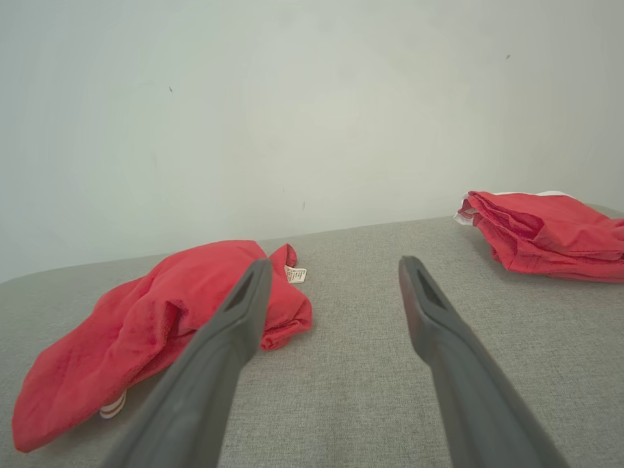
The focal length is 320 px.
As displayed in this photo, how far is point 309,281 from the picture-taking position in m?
0.346

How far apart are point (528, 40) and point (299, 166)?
435 millimetres

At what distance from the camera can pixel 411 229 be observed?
1.407 feet

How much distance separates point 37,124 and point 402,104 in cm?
69.9

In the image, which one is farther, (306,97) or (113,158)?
(113,158)

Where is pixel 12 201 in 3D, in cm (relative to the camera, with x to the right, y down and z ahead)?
(-65.1, -7.1, 73.9)

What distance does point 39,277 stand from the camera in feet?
1.737

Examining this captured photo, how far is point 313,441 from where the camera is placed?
7.40 inches

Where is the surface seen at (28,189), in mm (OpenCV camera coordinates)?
(-598, -93, 722)

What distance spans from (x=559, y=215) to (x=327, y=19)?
45.5cm

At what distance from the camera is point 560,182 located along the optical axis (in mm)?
551

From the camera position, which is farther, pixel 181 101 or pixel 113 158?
pixel 113 158

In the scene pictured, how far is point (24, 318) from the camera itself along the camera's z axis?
40.4cm

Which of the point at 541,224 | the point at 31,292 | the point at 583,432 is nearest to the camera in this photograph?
the point at 583,432

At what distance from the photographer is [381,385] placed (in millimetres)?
211

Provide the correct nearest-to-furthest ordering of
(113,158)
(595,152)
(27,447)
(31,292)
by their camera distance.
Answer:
1. (27,447)
2. (31,292)
3. (595,152)
4. (113,158)

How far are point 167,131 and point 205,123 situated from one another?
7.8 centimetres

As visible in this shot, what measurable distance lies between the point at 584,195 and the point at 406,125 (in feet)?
1.222

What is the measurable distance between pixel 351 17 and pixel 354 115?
0.145m

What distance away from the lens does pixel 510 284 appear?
27.2 cm

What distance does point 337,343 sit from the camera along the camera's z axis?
0.253 meters

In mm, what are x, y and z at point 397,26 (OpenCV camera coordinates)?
(138, -332, 513)

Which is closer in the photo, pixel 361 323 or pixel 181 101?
pixel 361 323
